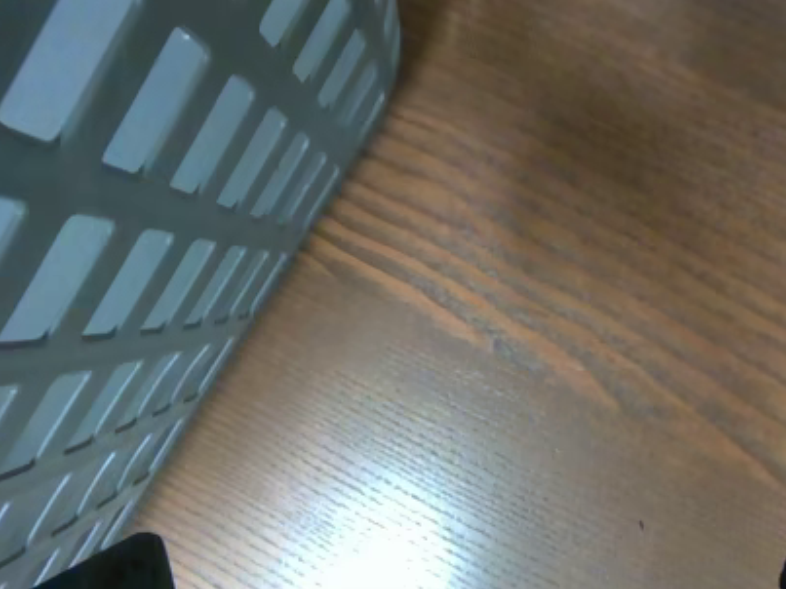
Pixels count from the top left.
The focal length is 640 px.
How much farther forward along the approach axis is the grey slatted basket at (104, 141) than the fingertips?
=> 4.9 cm.
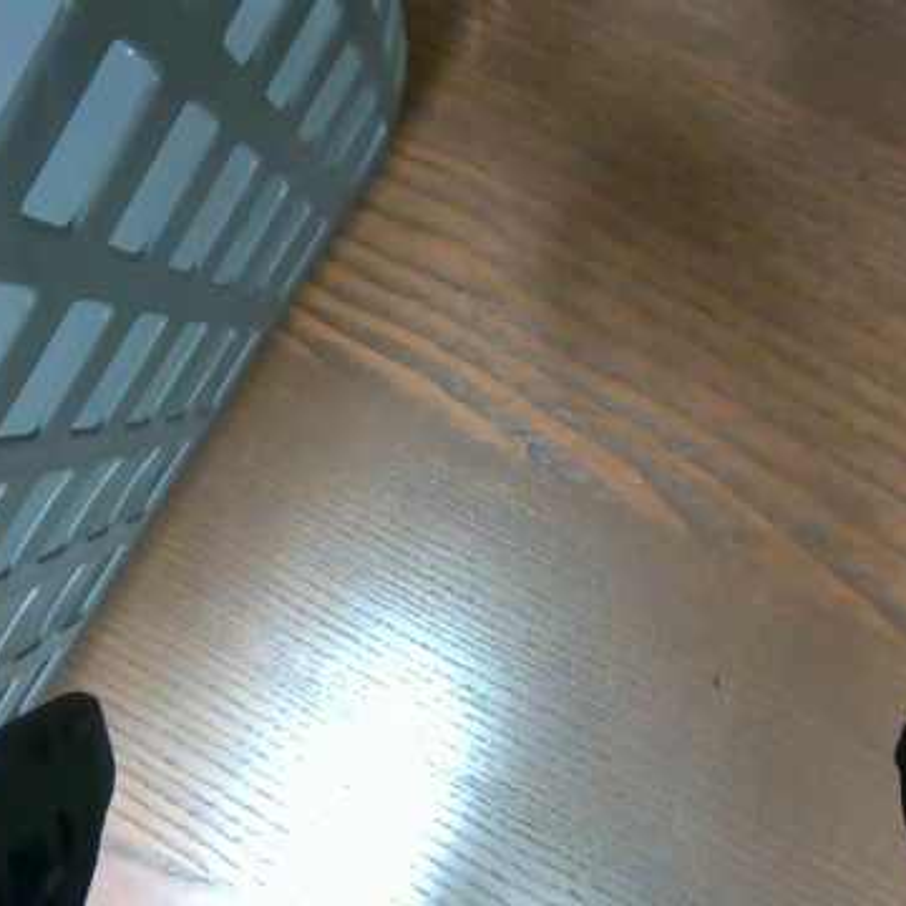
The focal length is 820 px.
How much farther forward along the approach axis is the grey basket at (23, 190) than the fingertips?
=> 4.6 cm.
